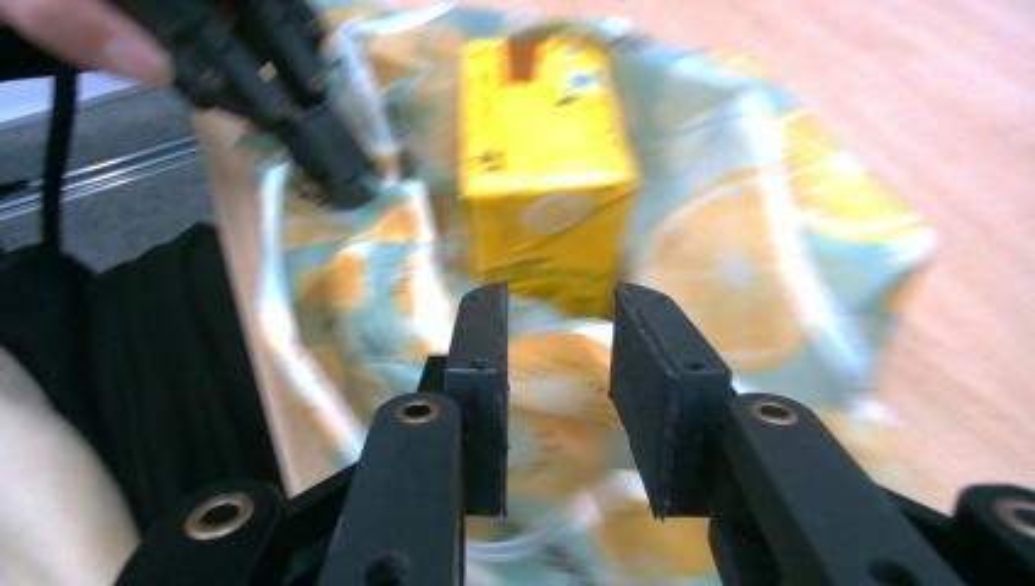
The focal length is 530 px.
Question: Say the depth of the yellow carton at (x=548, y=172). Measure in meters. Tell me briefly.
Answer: The yellow carton at (x=548, y=172) is at a depth of 0.127 meters.

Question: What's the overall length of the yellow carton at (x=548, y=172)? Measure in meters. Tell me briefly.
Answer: End to end, the yellow carton at (x=548, y=172) spans about 0.076 meters.

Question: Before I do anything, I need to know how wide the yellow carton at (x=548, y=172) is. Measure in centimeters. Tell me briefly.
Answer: The physical width of the yellow carton at (x=548, y=172) comes out to 4.1 centimeters.

